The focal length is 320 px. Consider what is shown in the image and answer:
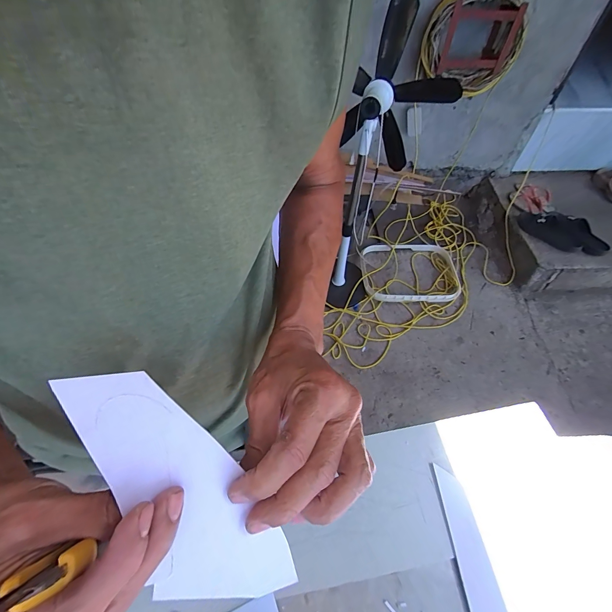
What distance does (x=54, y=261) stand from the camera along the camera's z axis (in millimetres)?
167

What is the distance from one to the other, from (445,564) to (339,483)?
263 millimetres

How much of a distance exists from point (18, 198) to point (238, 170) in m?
0.114

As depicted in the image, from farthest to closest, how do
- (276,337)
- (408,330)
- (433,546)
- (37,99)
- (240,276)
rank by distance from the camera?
(408,330) → (433,546) → (276,337) → (240,276) → (37,99)

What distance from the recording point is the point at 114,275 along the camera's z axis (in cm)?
18.7

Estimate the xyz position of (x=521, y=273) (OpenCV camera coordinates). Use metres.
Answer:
(0.976, -0.147, 1.436)

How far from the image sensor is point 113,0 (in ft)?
0.391

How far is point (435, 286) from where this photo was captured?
1474 millimetres

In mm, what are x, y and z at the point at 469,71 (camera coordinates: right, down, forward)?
(623, -898, 1209)

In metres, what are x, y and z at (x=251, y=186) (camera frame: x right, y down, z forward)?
(-0.038, -0.084, 0.222)

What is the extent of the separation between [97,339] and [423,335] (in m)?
1.319

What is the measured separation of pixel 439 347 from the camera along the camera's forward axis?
1.330m

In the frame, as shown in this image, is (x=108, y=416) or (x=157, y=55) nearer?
(x=157, y=55)

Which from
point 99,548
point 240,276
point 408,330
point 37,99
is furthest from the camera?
point 408,330

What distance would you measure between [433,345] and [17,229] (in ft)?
4.531

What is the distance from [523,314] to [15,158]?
5.509 ft

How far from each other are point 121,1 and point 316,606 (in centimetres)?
48.4

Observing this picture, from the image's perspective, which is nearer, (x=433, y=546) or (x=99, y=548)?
(x=99, y=548)

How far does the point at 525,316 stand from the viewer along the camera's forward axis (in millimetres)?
1400

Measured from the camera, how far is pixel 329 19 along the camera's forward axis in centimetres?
17.4

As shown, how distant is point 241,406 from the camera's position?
0.302 metres

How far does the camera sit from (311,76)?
0.191m
